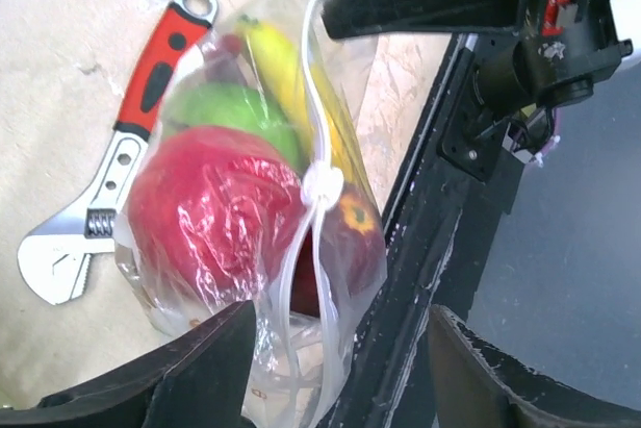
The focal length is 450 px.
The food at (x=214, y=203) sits 6.2 centimetres from the gripper's fingertips.
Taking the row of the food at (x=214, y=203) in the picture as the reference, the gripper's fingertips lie below it.
